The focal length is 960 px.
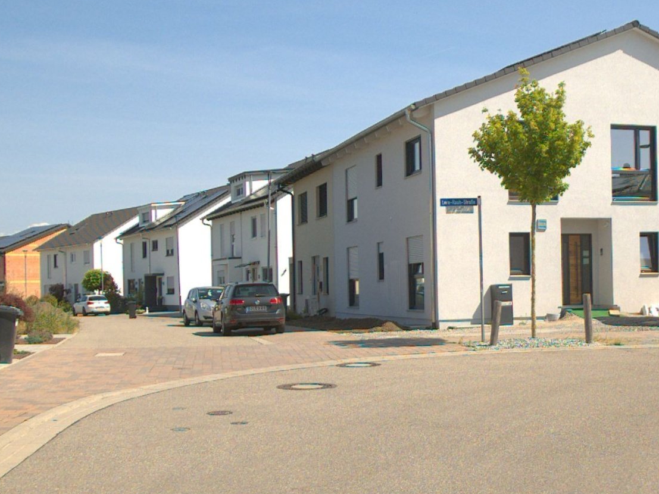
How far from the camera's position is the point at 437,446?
28.3 feet

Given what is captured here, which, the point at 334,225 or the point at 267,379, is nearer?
the point at 267,379

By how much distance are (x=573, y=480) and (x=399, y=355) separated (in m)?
10.6

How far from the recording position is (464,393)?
40.4 feet

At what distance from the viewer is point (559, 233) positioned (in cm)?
2768

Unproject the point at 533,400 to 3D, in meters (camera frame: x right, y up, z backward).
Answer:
(2.47, -1.78, -11.48)

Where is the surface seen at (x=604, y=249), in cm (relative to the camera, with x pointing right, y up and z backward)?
(833, -6, -2854)

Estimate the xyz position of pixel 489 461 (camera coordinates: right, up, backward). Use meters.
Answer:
(1.34, -1.72, -7.94)

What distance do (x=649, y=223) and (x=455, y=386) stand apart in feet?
56.9

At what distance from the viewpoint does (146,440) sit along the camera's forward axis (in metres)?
9.20

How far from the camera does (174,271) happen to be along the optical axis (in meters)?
72.5

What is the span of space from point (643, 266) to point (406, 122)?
32.4 ft

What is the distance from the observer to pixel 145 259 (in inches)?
3094

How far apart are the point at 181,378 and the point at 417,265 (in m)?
15.7

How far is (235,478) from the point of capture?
745cm

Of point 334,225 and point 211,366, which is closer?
point 211,366

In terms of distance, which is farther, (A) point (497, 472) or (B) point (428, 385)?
(B) point (428, 385)

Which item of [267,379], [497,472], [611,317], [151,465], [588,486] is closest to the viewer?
[588,486]

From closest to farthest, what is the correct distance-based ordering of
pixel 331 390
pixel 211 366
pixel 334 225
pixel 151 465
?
pixel 151 465 < pixel 331 390 < pixel 211 366 < pixel 334 225

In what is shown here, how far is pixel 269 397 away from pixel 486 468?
17.1ft

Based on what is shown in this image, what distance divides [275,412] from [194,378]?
13.1 feet

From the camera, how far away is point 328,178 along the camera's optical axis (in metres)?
38.8

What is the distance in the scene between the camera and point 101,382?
14.1 m
